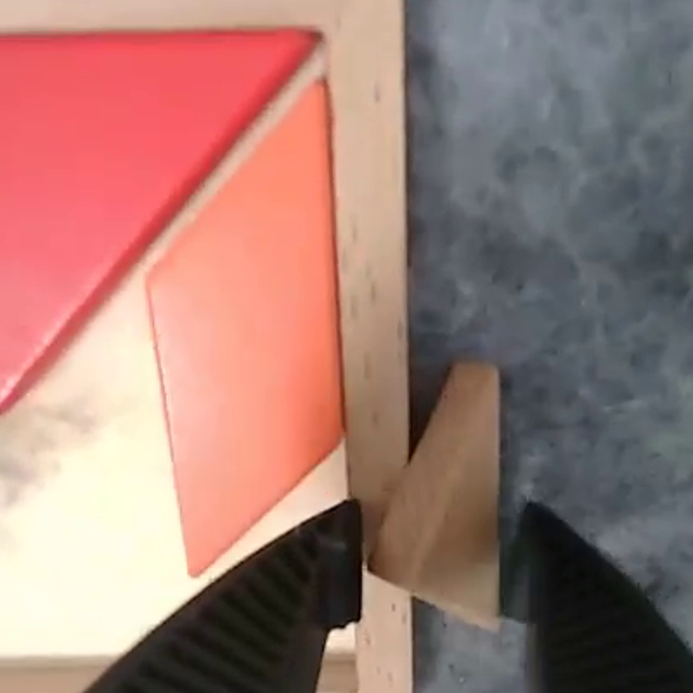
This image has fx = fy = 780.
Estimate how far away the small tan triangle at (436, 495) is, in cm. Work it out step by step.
Actual span ≈ 1.6 cm
Endpoints: (394, 495), (498, 495)
Apparent span = 498 - 394 = 104 px
Depth = focal length × actual span / apparent span = 780 × 1.6 / 104 = 12.0 cm
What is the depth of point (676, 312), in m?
0.113
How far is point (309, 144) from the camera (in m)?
0.099
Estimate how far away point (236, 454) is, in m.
0.119
